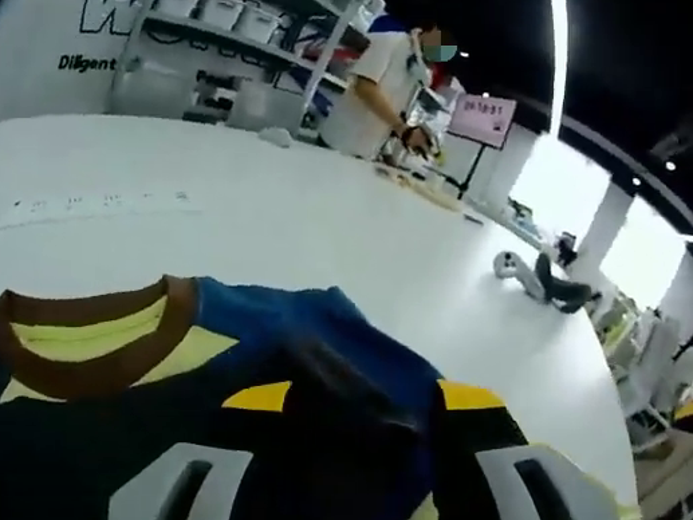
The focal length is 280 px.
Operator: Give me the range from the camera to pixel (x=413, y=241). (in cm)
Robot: approximately 45.0 cm
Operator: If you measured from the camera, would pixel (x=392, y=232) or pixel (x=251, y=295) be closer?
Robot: pixel (x=251, y=295)
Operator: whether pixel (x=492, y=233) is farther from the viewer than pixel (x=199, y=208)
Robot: yes
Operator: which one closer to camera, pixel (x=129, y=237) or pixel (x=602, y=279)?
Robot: pixel (x=129, y=237)
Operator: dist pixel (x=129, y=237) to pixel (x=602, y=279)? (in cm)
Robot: approximately 618.8 cm
